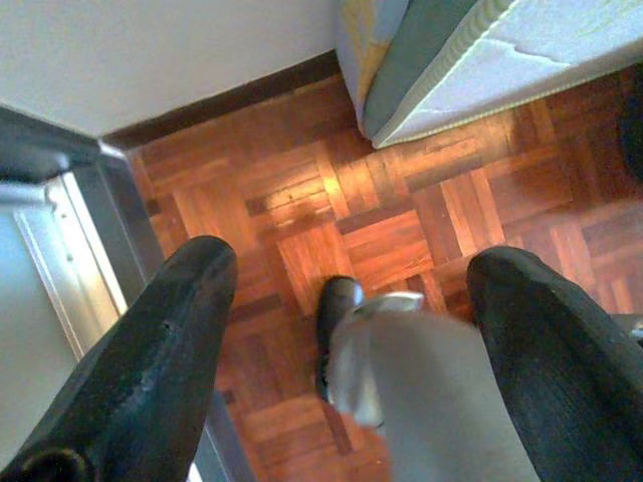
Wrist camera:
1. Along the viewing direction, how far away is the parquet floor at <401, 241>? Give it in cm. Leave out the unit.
66
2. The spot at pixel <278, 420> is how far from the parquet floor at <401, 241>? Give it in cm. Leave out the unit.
37
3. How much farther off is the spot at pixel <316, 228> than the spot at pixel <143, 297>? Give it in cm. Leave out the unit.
59
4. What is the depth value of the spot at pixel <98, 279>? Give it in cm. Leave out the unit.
58
